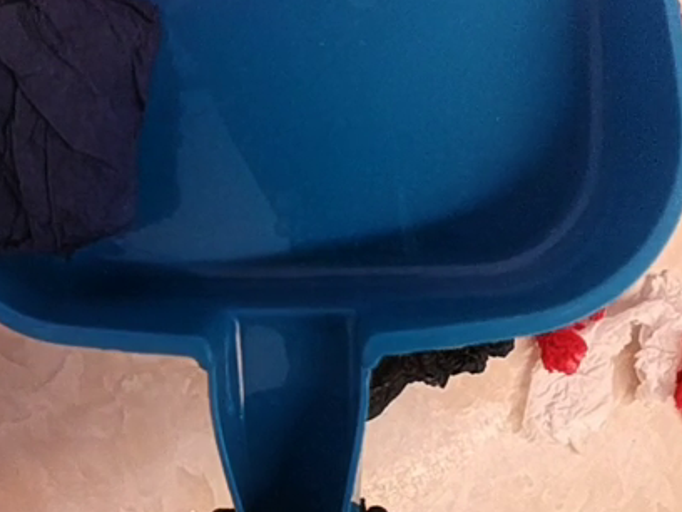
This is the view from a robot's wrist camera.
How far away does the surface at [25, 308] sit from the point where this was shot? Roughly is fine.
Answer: 7 centimeters
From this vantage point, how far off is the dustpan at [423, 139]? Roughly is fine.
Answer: 9 centimeters
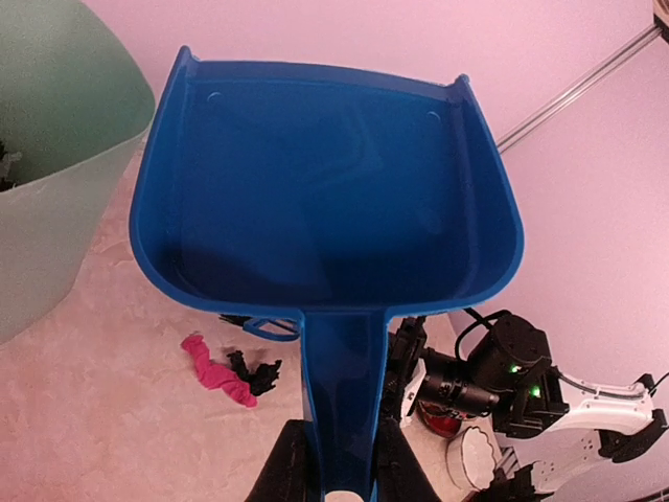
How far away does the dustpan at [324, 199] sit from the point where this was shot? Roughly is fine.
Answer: 12 centimeters
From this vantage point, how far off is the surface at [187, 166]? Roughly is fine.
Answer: 12 centimeters
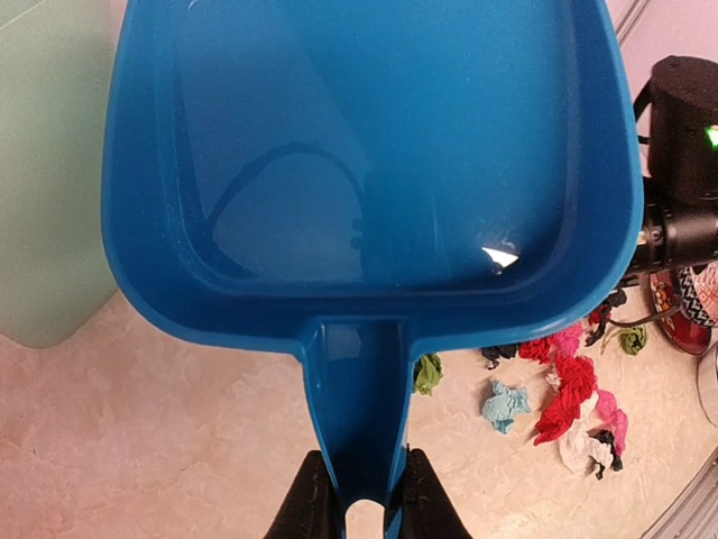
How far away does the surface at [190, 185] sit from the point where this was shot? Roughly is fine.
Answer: 9 centimeters
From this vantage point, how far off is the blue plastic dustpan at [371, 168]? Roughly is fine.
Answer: 9 centimeters
